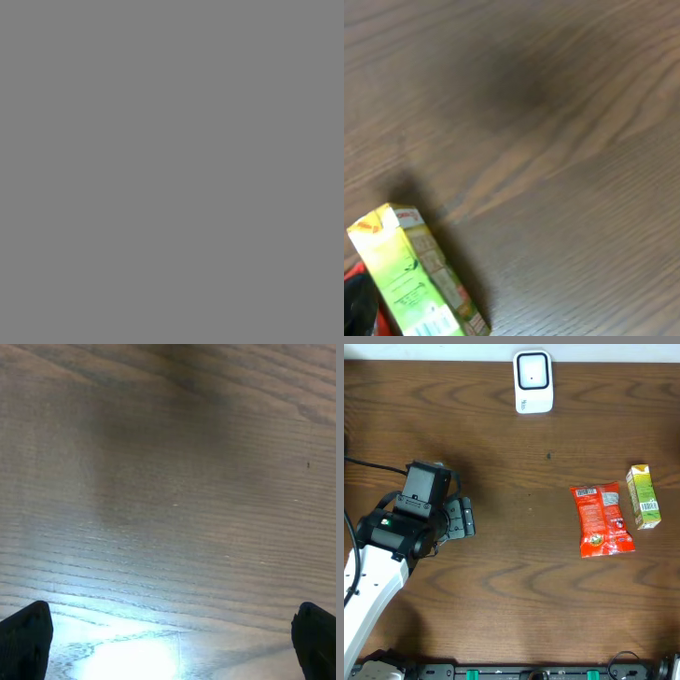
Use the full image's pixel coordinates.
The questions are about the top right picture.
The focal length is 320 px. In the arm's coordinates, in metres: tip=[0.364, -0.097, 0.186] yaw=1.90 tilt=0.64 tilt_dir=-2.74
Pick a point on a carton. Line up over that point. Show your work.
Carton: at (419, 284)
Spot straight below the gripper: (544, 264)
Gap right in the image ≈ -0.089 m
Gap up in the image ≈ -0.013 m
Image right, in the arm's axes = (cos(yaw), sin(yaw)) = (cos(1.90), sin(1.90)) = (-0.323, 0.946)
Image up, in the arm's axes = (-sin(yaw), cos(yaw)) = (-0.946, -0.323)
Move = gap right · image right + gap up · image up = -0.089 · (-0.323, 0.946) + (-0.013) · (-0.946, -0.323) = (0.041, -0.080) m
New position = tip + move = (0.364, -0.097) + (0.041, -0.080) = (0.405, -0.177) m
Distance to move = √(0.041² + (-0.080)²) = 0.090 m
Lined up before moving (within 0.02 m)? 0.090 ≥ 0.02, so no
